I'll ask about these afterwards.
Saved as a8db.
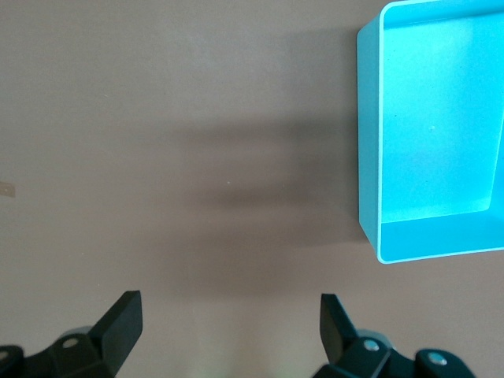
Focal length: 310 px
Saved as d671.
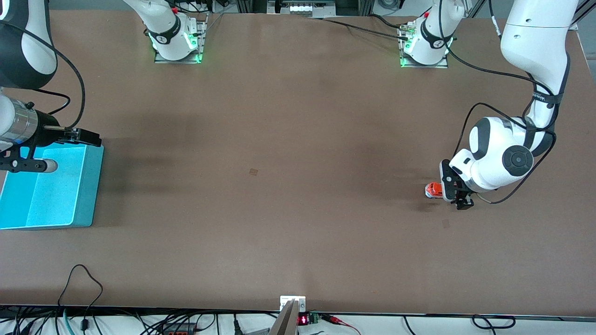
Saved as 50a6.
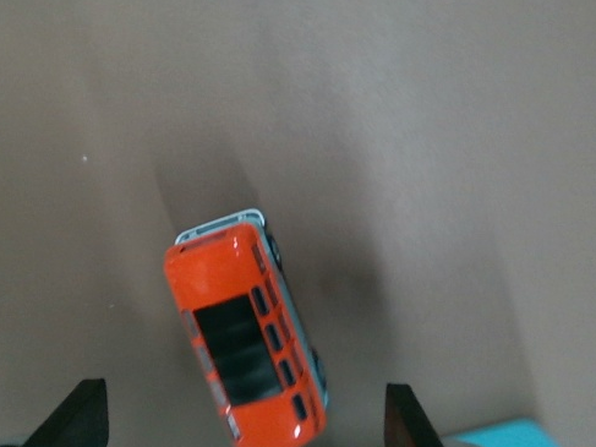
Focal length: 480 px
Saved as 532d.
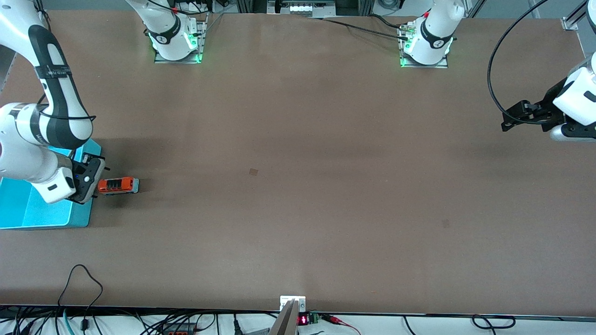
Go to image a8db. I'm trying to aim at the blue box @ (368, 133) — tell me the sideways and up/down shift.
Right by 0.168 m, up by 0.107 m.
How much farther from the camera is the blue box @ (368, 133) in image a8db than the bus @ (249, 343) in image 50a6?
0.196 m.
